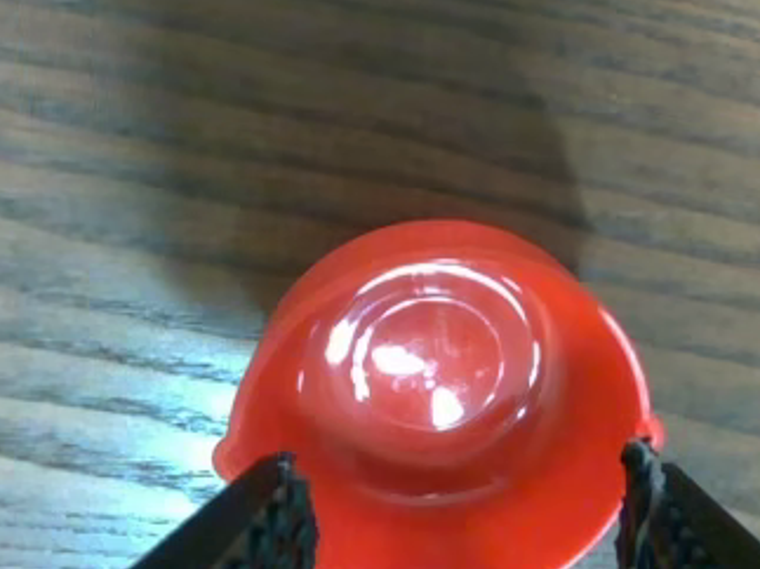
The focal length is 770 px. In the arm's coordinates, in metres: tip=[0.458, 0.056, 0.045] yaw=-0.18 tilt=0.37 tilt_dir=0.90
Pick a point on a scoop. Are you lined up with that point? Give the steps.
Scoop: at (443, 386)
Where the gripper would land: (430, 403)
Error right in the picture ≈ 0.003 m
Error up in the picture ≈ 0.003 m
Picture right, in the arm's axes = (cos(yaw), sin(yaw)) = (cos(-0.18), sin(-0.18)) = (0.984, -0.179)
Picture up, in the arm's axes = (-sin(yaw), cos(yaw)) = (0.179, 0.984)
Move = error right × picture right + error up × picture up = 0.003 × (0.984, -0.179) + 0.003 × (0.179, 0.984) = (0.003, 0.002) m
Goal = tip + move = (0.458, 0.056) + (0.003, 0.002) = (0.461, 0.058) m
Length of the move = √(0.003² + 0.002²) = 0.004 m
Lined up (within 0.02 m)? 0.004 < 0.02, so yes
